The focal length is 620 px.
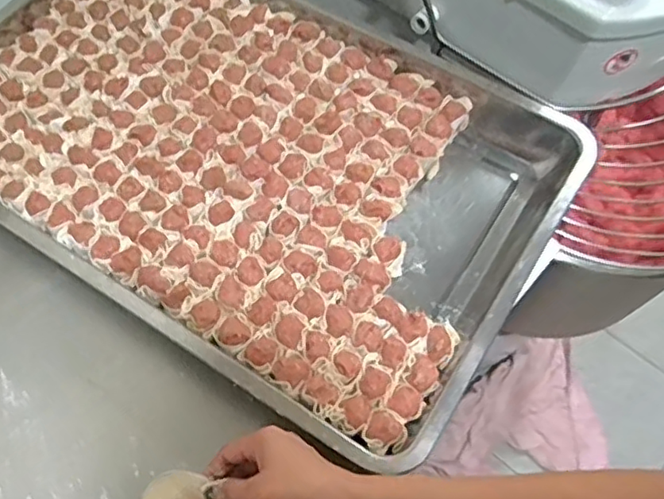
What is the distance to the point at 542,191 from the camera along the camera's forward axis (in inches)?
26.11

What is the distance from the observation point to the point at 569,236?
2.676 ft

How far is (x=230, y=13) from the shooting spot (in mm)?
681

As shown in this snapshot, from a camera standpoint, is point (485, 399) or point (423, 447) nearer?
point (423, 447)

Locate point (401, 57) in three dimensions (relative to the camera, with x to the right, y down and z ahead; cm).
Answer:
(6.8, -19.5, 66.6)

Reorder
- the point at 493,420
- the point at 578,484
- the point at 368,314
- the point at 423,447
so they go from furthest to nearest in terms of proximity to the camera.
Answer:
the point at 493,420 > the point at 368,314 > the point at 423,447 > the point at 578,484

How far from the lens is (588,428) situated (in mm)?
1365

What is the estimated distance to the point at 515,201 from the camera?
2.082ft

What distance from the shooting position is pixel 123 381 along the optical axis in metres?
0.51

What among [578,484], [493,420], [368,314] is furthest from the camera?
[493,420]

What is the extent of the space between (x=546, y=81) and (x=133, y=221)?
493 millimetres

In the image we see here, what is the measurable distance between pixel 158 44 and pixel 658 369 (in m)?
1.29

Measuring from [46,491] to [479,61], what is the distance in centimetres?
66.3

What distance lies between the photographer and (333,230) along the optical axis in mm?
571

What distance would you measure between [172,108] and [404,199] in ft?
0.81

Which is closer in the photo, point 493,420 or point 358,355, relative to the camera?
point 358,355

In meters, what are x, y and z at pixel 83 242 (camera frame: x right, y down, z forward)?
(-0.224, -0.007, 0.537)

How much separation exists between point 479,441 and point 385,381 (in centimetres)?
88.6

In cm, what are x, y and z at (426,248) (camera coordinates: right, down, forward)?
(8.7, 0.0, 60.3)

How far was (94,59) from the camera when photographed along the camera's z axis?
2.088 feet

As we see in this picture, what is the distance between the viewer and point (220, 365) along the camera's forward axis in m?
0.48

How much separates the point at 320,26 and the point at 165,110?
0.626 ft

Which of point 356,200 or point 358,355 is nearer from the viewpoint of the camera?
point 358,355
